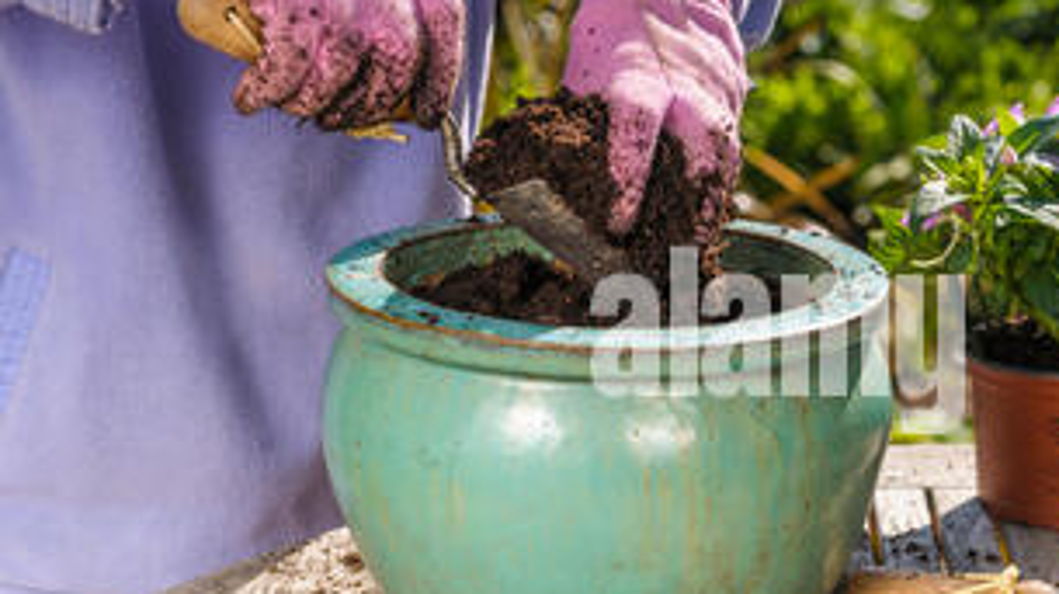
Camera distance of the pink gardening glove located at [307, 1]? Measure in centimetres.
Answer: Somewhere near 138.3 cm.
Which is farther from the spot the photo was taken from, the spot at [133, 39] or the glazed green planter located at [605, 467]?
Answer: The farther one is the spot at [133, 39].
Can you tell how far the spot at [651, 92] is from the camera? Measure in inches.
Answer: Looks like 54.5 in.
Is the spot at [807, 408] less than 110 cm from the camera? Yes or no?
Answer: No
